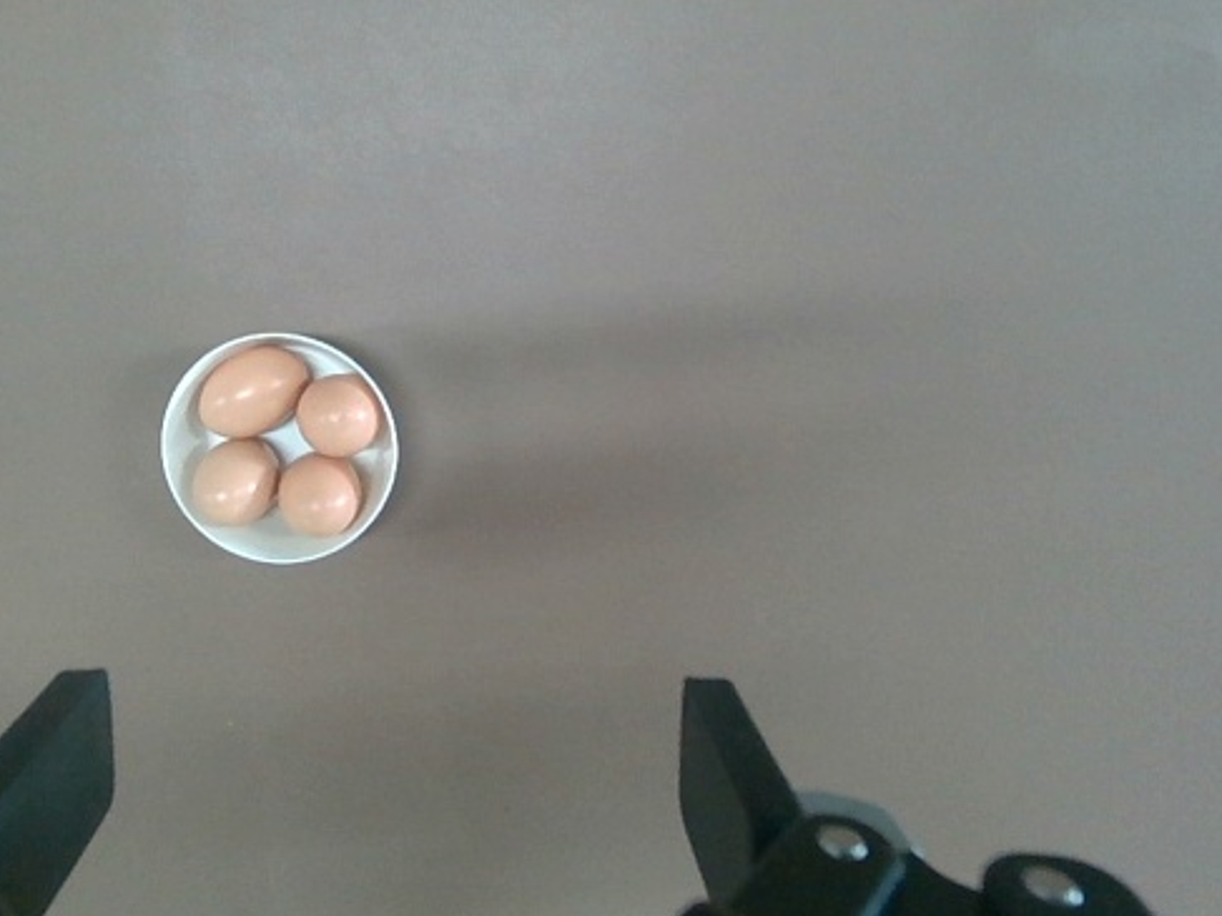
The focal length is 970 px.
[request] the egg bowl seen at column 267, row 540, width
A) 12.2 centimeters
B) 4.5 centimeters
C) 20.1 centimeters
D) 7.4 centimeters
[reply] A
